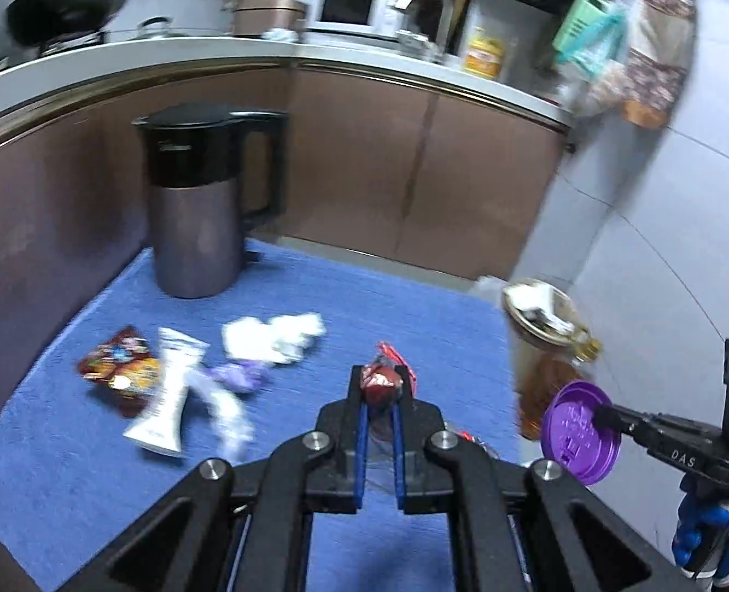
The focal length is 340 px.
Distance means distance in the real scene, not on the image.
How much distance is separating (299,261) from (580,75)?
0.821 m

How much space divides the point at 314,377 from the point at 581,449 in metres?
0.276

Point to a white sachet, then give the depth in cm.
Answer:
[165, 400], 26.1 cm

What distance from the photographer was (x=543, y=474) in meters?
0.060

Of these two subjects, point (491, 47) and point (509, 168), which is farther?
point (491, 47)

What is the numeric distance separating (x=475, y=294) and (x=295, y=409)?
2.658 ft

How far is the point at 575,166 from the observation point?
794mm

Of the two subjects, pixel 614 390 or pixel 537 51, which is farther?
pixel 537 51

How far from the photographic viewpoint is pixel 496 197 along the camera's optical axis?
1.013 meters

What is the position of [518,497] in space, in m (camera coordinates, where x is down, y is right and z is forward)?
(0.046, 0.034, 0.060)

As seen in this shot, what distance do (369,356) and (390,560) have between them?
0.237 m

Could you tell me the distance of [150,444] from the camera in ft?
0.766

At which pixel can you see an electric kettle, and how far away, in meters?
[197, 203], 0.358 meters

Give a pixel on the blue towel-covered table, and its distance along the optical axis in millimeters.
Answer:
(413, 301), 496 millimeters

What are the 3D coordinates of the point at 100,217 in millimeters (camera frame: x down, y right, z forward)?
(-110, -386, 367)

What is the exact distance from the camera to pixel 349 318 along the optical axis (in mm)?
448

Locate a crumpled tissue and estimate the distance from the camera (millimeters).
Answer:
(270, 336), 371 millimeters

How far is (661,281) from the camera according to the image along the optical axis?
1.773 feet

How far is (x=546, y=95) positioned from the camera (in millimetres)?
1002

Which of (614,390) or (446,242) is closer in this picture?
(614,390)

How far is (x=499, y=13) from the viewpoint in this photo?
3.210 feet

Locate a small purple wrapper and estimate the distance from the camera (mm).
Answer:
(239, 375), 316 mm

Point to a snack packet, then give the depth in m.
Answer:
(116, 364), 0.276 m
